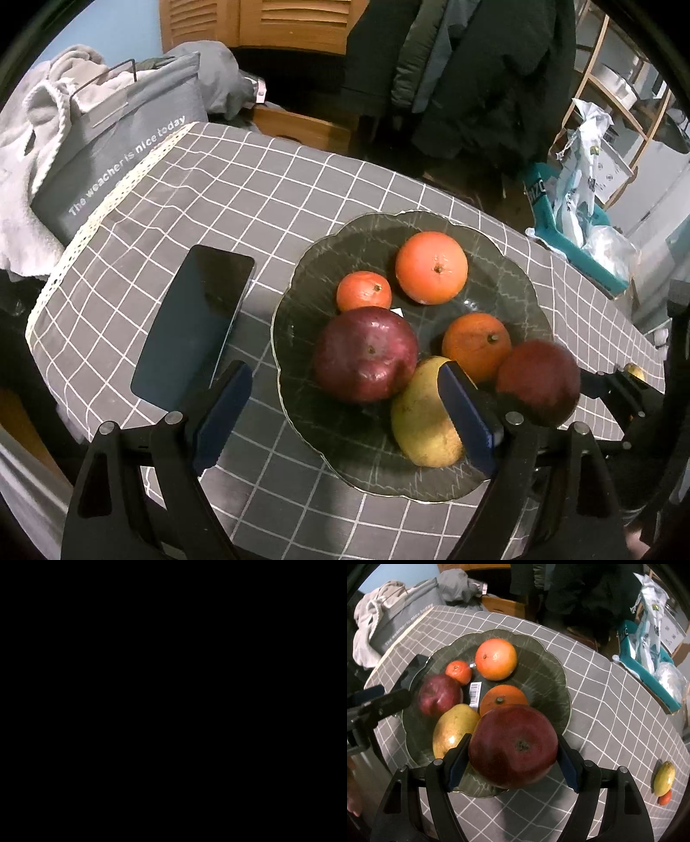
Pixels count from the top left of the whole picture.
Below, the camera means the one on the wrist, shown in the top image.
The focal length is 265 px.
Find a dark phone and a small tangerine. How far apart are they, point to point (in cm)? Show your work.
Dark phone: pixel (194, 323), depth: about 20.1 cm
Small tangerine: pixel (364, 291), depth: about 20.4 cm
Gap across the image: about 14.6 cm
Depth gap = 20.4 - 20.1 = 0.3 cm
Total distance = sqrt(gap across the image^2 + depth gap^2) = sqrt(14.6^2 + 0.3^2) = 14.6 cm
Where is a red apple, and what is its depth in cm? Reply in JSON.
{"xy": [366, 354], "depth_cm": 16.1}
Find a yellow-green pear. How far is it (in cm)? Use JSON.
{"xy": [421, 418], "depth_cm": 14.7}
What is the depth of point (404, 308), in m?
0.246
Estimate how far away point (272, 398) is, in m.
0.192
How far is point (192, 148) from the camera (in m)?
0.286
